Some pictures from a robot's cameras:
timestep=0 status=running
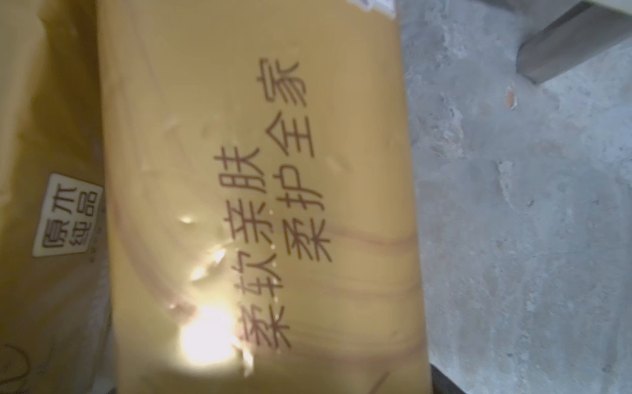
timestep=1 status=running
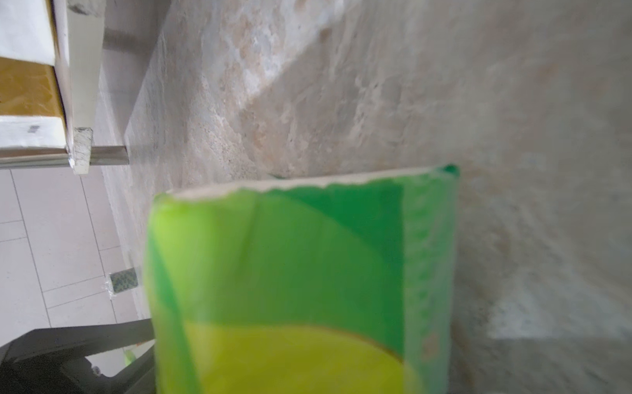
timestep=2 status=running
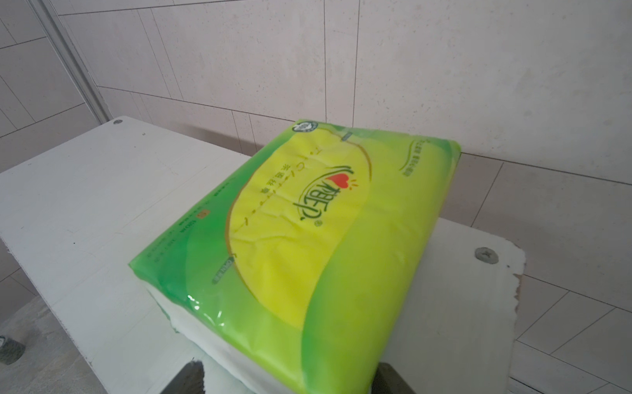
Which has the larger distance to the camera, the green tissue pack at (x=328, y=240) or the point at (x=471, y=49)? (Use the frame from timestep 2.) The point at (x=471, y=49) is farther.
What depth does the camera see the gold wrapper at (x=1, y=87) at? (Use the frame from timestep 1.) Looks like 0.215 meters.
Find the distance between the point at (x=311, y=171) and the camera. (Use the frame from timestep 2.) Maybe 0.136 meters.
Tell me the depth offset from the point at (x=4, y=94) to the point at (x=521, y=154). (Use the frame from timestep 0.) My estimate is 0.106 meters.
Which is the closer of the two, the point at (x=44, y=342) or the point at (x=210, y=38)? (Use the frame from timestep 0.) The point at (x=210, y=38) is closest.
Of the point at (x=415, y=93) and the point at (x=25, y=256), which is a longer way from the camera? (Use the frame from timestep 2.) The point at (x=415, y=93) is further away.
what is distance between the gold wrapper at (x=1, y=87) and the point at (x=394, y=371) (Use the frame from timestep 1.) Looks like 0.367 meters.
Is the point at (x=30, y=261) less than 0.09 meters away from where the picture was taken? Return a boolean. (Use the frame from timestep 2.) false
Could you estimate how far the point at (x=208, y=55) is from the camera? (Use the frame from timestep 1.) It's about 0.162 meters away.
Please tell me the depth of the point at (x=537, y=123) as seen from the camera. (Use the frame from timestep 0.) Estimated at 0.166 meters.
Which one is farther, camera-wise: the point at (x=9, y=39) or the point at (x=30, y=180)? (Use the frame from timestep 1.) The point at (x=30, y=180) is deeper.
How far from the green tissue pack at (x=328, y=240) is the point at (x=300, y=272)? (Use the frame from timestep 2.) Roughly 0.017 meters in a straight line.
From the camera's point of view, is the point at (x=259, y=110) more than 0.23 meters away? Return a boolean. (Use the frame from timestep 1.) false
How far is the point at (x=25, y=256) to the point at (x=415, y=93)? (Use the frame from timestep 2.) Estimated: 0.383 meters.
